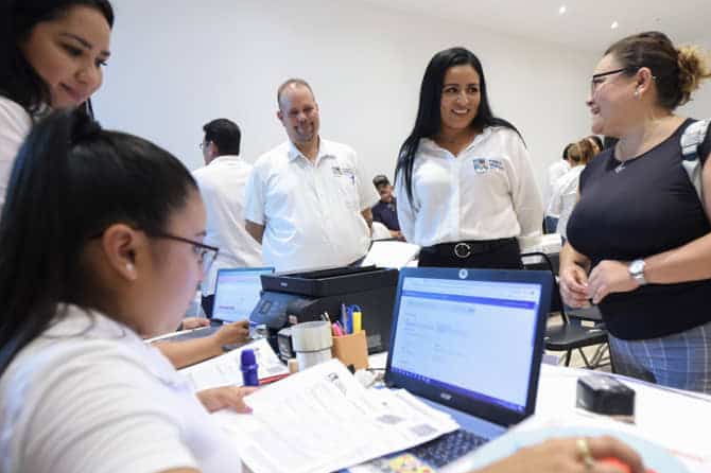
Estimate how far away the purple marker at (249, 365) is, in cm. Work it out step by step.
Opposite edges: (247, 348), (251, 387)
Real size across the line of sight ≈ 9.3 cm
Apparent size = √((251 − 247)² + (387 − 348)²) = 39 px
Focal length ≈ 470 px
Depth = focal length × real size ÷ apparent size = 470 × 9.3 ÷ 39 = 112.1 cm
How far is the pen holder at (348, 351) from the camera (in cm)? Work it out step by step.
Opposite edges: (353, 333), (353, 371)
Real size across the line of sight ≈ 9.9 cm
Apparent size = 371 − 333 = 38 px
Depth = focal length × real size ÷ apparent size = 470 × 9.9 ÷ 38 = 122.4 cm
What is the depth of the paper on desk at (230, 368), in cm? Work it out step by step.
Opposite edges: (193, 388), (277, 355)
Real size across the line of sight ≈ 25.4 cm
Apparent size = √((277 − 193)² + (388 − 355)²) = 90 px
Depth = focal length × real size ÷ apparent size = 470 × 25.4 ÷ 90 = 132.6 cm
